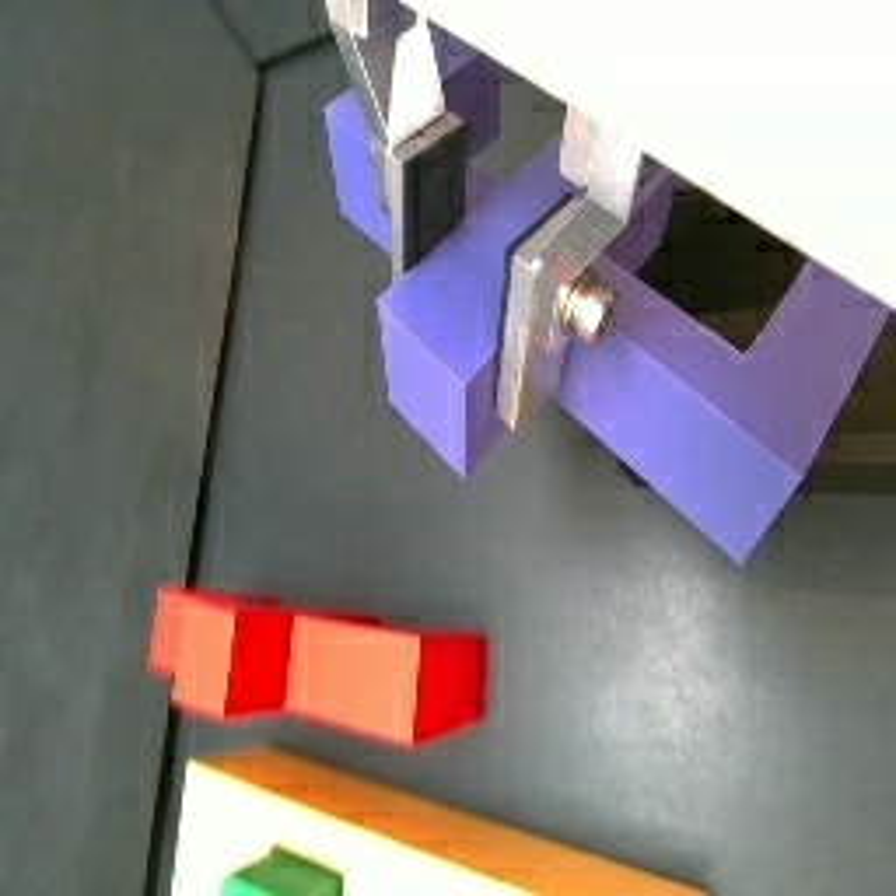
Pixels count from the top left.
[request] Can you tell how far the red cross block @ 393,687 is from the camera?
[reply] 8.3 in.
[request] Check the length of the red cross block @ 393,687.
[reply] 3.4 in.
